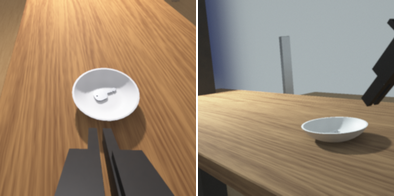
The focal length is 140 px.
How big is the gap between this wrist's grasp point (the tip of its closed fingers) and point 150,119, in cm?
14.0

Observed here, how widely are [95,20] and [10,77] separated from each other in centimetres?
32.1

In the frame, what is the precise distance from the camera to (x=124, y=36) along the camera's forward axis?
1.318 feet

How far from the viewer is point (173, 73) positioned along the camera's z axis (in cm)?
31.7

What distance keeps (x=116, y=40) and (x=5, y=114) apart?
1.058 ft

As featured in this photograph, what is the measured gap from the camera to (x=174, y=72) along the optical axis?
0.321 m

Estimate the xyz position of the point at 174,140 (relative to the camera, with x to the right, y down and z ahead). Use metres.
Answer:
(0.120, 0.067, 0.225)

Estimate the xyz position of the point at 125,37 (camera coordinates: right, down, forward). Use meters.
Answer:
(0.078, -0.170, 0.397)

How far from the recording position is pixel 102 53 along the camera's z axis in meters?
0.351

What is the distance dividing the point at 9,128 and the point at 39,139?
56 millimetres

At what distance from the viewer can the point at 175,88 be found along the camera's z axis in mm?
290

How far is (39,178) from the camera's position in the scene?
0.597 ft

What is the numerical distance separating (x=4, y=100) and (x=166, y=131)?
0.293 meters

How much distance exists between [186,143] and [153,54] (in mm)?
225

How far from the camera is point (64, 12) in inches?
19.02

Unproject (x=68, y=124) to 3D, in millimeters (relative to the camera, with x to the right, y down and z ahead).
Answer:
(-51, 44, 231)

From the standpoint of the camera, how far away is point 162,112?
0.836 ft

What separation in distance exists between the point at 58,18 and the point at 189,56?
40.3 centimetres

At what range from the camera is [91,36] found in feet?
1.296
